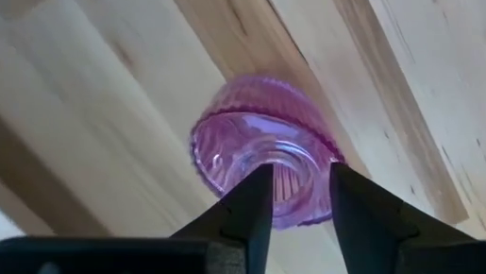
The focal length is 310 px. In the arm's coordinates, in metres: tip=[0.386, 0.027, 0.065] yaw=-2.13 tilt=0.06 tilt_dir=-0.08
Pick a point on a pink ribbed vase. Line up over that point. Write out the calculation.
Pink ribbed vase: at (256, 141)
Going straight down, the gripper lands at: (304, 163)
Error right in the image: about -0.019 m
Error up in the image: about 0.008 m
Image right, in the arm's axes = (cos(yaw), sin(yaw)) = (cos(-2.13), sin(-2.13)) = (-0.531, -0.848)
Image up, in the arm's axes = (-sin(yaw), cos(yaw)) = (0.848, -0.531)
Move = error right * image right + error up * image up = -0.019 * (-0.531, -0.848) + 0.008 * (0.848, -0.531) = (0.017, 0.012) m
Goal = tip + move = (0.386, 0.027) + (0.017, 0.012) = (0.403, 0.039) m
Length of the move = sqrt(0.017^2 + 0.012^2) = 0.021 m
Lined up to begin with (within 0.02 m)? 0.021 >= 0.02, so no
